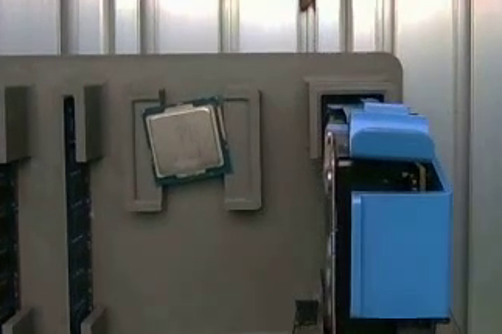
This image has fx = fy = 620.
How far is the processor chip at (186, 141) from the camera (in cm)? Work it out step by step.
Physical span ~ 3.7 cm
Endpoints: (180, 103), (193, 179)
Span in the image = sqrt((193 - 180)**2 + (179 - 103)**2) = 77 px
Distance = focal length * physical span / span in the image = 620 * 3.7 / 77 = 29.8 cm
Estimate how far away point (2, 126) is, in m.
0.28
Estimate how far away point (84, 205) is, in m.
0.30
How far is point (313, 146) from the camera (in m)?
0.29
